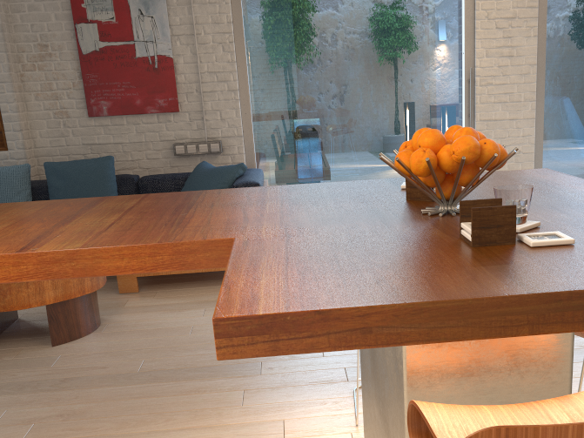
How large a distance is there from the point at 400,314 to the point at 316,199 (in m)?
1.24

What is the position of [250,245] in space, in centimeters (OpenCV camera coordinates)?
(-9, 6, 176)

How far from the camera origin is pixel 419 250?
1591 millimetres

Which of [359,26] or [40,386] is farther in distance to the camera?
[359,26]

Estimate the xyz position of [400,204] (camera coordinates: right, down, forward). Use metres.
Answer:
(0.32, -0.04, 2.23)

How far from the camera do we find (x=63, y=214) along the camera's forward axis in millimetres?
2465

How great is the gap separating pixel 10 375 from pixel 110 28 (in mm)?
3604

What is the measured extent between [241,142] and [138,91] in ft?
3.01

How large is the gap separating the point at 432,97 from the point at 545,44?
1.04 metres

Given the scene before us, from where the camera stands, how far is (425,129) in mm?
2009

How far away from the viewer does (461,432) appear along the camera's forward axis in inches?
50.0

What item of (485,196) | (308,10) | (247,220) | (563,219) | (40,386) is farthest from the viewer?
(308,10)

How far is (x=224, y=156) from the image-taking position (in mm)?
6753

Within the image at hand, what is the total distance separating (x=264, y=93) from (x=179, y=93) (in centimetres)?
71

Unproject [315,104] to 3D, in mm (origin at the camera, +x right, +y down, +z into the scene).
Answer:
(211, -971, 6795)

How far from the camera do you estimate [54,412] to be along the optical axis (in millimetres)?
3230

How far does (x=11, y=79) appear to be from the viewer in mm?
6453

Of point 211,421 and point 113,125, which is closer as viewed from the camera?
point 211,421

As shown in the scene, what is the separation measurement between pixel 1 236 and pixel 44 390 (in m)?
1.60

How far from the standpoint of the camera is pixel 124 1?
6515 millimetres

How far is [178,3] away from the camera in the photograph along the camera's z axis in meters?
6.56

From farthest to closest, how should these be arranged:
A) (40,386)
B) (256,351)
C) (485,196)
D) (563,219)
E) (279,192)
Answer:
(40,386) > (279,192) > (485,196) > (563,219) > (256,351)

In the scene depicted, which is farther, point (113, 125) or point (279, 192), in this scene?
point (113, 125)
